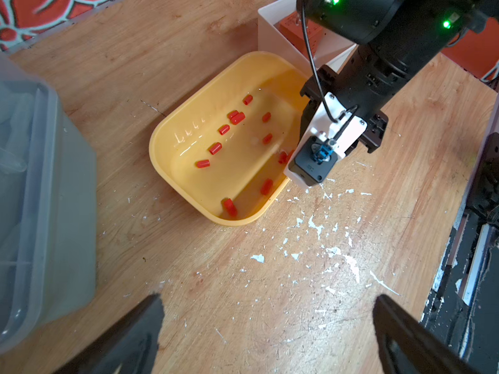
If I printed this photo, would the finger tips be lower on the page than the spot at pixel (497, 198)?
yes
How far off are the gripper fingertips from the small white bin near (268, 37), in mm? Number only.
409
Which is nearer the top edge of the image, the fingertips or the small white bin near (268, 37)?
the small white bin near (268, 37)
